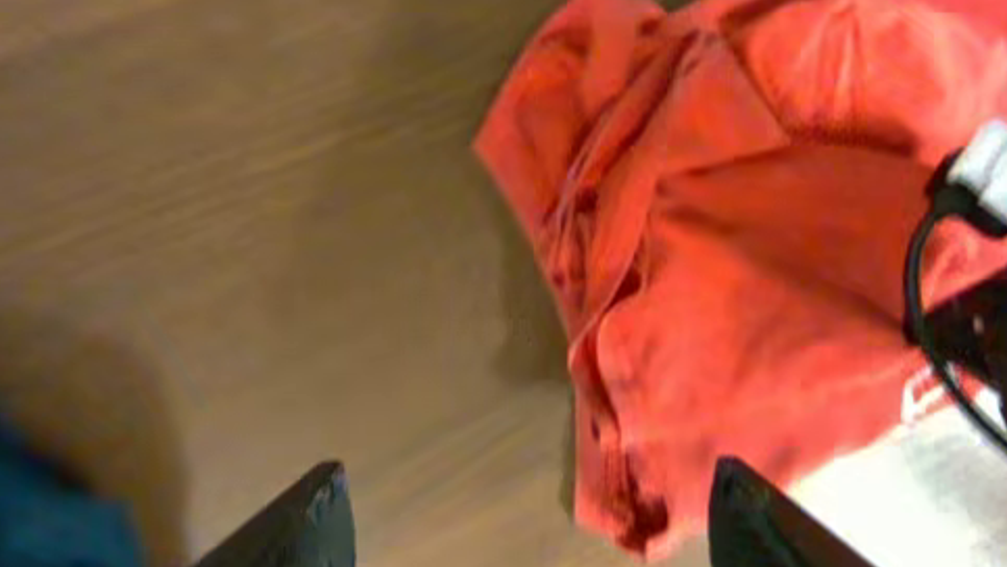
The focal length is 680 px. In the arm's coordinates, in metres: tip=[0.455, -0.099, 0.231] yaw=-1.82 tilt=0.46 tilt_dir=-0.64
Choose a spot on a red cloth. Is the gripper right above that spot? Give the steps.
Red cloth: at (716, 138)
Spot straight below the gripper: (442, 307)
Offset right in the picture ~ 0.133 m
Offset up in the picture ~ 0.084 m
Picture right, in the arm's axes = (cos(yaw), sin(yaw)) = (cos(-1.82), sin(-1.82)) = (-0.247, -0.969)
Picture up, in the arm's axes = (-sin(yaw), cos(yaw)) = (0.969, -0.247)
Move = offset right * picture right + offset up * picture up = 0.133 * (-0.247, -0.969) + 0.084 * (0.969, -0.247) = (0.049, -0.150) m
Goal = tip + move = (0.455, -0.099) + (0.049, -0.150) = (0.504, -0.249) m
Distance to move = sqrt(0.049**2 + (-0.150)**2) = 0.158 m
Lined up (within 0.02 m)? 0.158 >= 0.02, so no
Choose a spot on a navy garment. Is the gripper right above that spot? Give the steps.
Navy garment: at (3, 553)
Spot straight below the gripper: (442, 307)
Offset right in the picture ~ -0.175 m
Offset up in the picture ~ -0.093 m
Picture right, in the arm's axes = (cos(yaw), sin(yaw)) = (cos(-1.82), sin(-1.82)) = (-0.247, -0.969)
Picture up, in the arm's axes = (-sin(yaw), cos(yaw)) = (0.969, -0.247)
Move = offset right * picture right + offset up * picture up = -0.175 * (-0.247, -0.969) + (-0.093) * (0.969, -0.247) = (-0.047, 0.193) m
Goal = tip + move = (0.455, -0.099) + (-0.047, 0.193) = (0.408, 0.094) m
Distance to move = sqrt((-0.047)**2 + 0.193**2) = 0.199 m
Lined up (within 0.02 m)? 0.199 >= 0.02, so no
